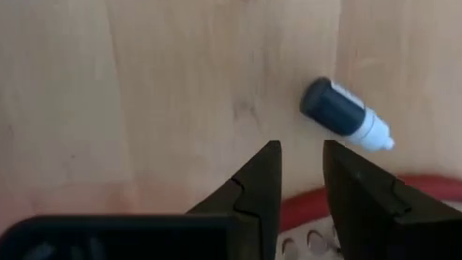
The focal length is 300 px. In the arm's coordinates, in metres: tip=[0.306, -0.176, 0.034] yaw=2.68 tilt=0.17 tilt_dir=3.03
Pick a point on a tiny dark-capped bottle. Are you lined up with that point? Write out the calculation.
Tiny dark-capped bottle: pixel (346, 114)
Going straight down, the gripper lands at: (282, 117)
Gap right in the image ≈ 0.024 m
Gap up in the image ≈ 0.006 m
Image right, in the arm's axes = (cos(yaw), sin(yaw)) = (cos(2.68), sin(2.68)) = (-0.895, 0.445)
Image up, in the arm's axes = (-sin(yaw), cos(yaw)) = (-0.445, -0.895)
Move = gap right × image right + gap up × image up = 0.024 × (-0.895, 0.445) + 0.006 × (-0.445, -0.895) = (-0.024, 0.005) m
New position = tip + move = (0.306, -0.176) + (-0.024, 0.005) = (0.282, -0.171) m
Length of the move = √((-0.024)² + 0.005²) = 0.025 m
Lined up (within 0.02 m)? 0.025 ≥ 0.02, so no
